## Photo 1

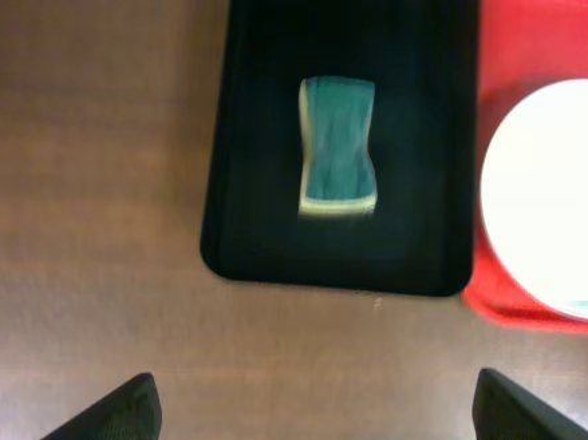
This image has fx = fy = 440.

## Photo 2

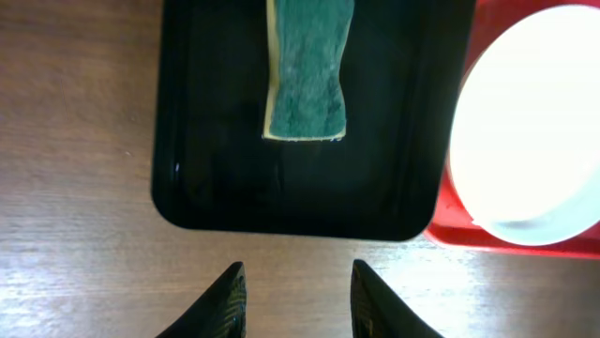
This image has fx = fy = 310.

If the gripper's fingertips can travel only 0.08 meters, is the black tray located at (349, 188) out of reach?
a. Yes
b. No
a

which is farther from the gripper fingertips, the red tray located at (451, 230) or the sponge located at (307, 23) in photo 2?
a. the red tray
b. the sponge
a

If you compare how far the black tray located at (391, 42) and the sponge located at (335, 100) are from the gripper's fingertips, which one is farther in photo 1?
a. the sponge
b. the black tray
b

